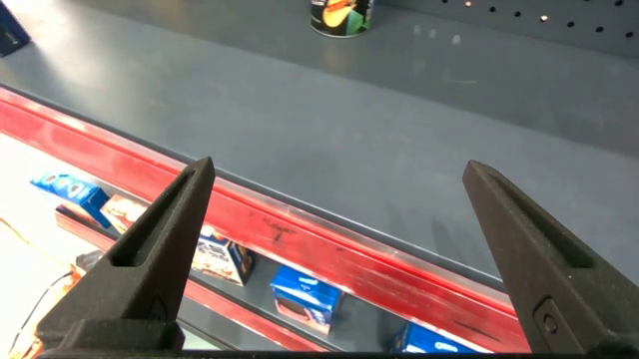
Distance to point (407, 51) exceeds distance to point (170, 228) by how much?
23.7cm
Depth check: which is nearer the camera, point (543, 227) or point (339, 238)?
point (543, 227)
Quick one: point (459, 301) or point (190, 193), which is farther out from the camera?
point (459, 301)
